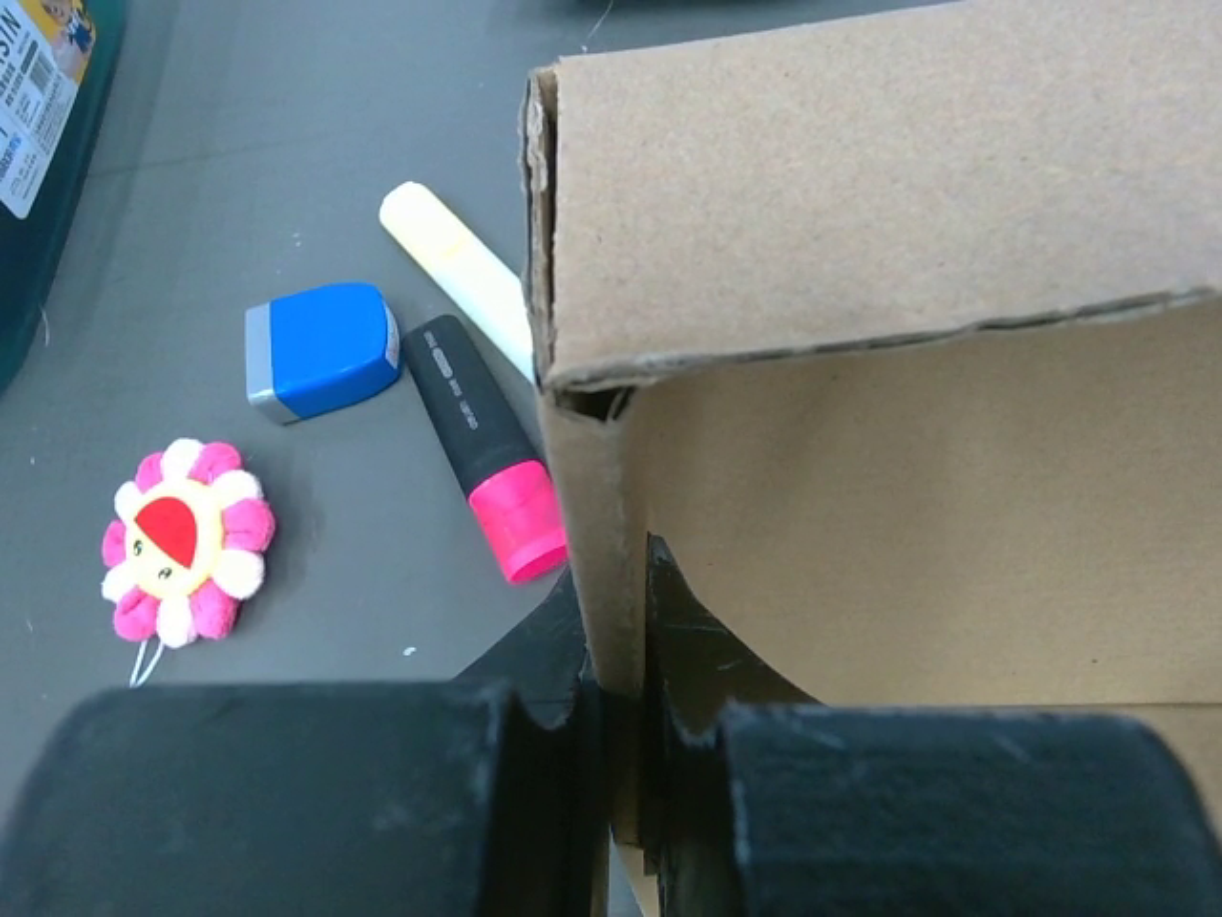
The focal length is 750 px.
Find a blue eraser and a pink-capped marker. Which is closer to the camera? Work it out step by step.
Blue eraser: pixel (321, 348), depth ≈ 26.5 cm
Pink-capped marker: pixel (499, 480), depth ≈ 23.9 cm
Comparison: 23.9 < 26.5
Closer: pink-capped marker
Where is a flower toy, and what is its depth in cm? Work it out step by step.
Pixel: (184, 541)
Edges: (165, 644), (206, 445)
Size in pixels = √((206 - 165)² + (644 - 445)²) = 203 px
True size ≈ 6.7 cm
Depth = focal length · true size / size in pixels = 750 · 6.7 / 203 = 24.8 cm
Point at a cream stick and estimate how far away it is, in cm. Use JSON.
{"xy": [461, 268], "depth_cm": 27.9}
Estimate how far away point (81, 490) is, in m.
0.28
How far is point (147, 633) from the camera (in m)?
0.24
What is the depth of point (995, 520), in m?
0.15
